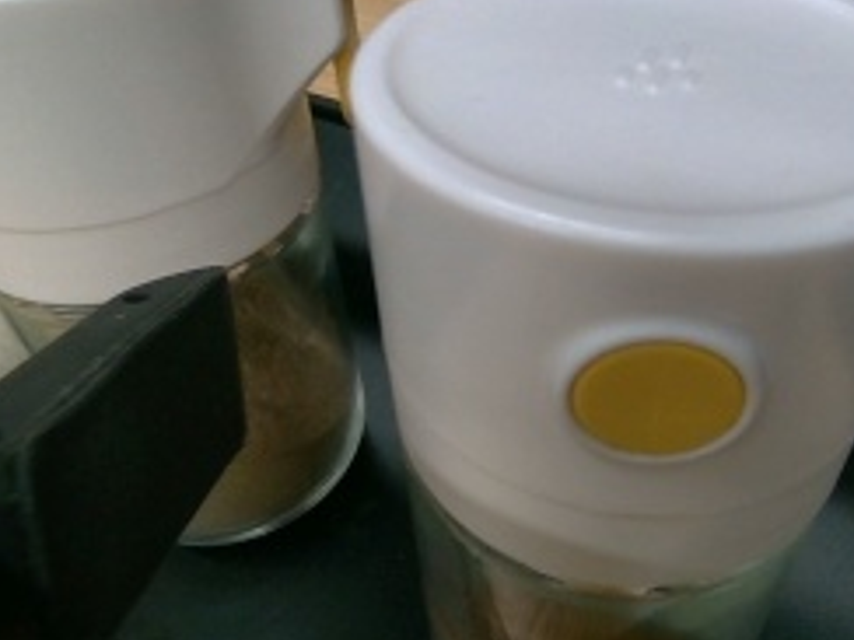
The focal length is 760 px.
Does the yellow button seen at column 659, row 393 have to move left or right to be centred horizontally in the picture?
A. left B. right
A. left

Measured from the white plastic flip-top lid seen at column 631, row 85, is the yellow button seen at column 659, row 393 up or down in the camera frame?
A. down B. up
A. down

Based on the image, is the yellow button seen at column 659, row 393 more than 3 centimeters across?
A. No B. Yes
A. No

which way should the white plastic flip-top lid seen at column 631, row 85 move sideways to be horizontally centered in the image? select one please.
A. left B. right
A. left

